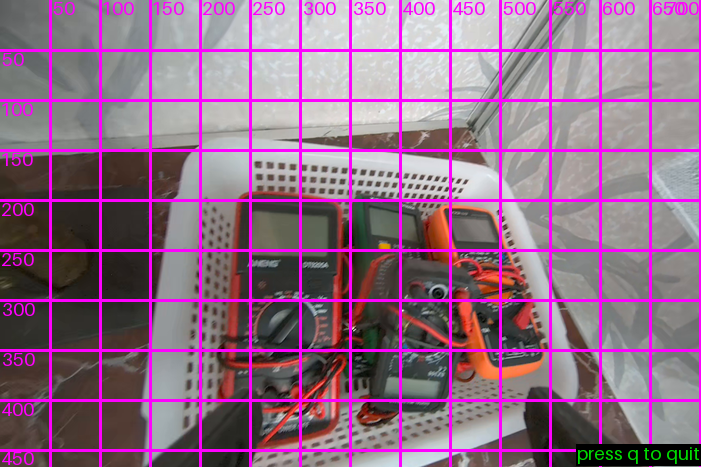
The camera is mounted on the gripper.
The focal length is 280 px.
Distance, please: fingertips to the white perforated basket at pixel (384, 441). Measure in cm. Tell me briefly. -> The distance separating the white perforated basket at pixel (384, 441) from the fingertips is 14.7 cm.
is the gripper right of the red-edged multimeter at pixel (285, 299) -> Yes.
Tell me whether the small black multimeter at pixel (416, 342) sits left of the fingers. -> No.
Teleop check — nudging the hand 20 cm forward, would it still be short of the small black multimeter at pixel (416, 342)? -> No.
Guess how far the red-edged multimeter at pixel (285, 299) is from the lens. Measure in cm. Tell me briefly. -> From the viewpoint of this photo, the red-edged multimeter at pixel (285, 299) is 22.4 cm away.
